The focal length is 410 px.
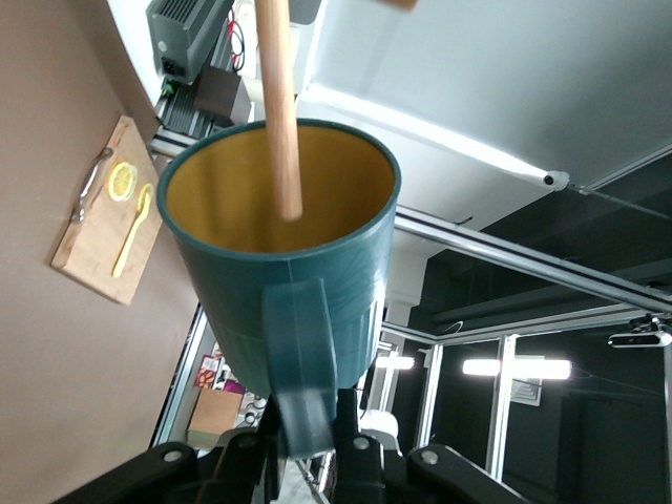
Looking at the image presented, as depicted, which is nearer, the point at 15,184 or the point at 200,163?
the point at 200,163

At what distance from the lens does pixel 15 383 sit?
1.689 feet

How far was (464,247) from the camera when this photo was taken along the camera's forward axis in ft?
2.697

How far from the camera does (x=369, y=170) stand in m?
0.153

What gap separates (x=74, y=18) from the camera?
16.99 inches

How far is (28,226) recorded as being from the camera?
452mm

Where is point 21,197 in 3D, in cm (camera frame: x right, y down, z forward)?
(-33.5, -6.1, 42.4)

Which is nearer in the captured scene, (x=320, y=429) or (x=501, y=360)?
(x=320, y=429)

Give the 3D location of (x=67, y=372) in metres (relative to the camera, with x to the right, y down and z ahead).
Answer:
(-0.443, 0.189, 0.657)

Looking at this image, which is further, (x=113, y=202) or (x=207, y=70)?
(x=207, y=70)

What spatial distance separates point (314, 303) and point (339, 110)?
348.3cm

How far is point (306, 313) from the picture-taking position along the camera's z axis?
106 millimetres

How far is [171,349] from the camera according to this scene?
56.92 inches

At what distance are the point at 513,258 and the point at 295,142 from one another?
0.794 m

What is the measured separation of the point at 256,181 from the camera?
0.558 feet

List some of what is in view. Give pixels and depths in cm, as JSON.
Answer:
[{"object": "cup", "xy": [285, 269], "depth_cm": 10.9}]

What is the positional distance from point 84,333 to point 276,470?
0.687m

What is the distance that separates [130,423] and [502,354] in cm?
127.1
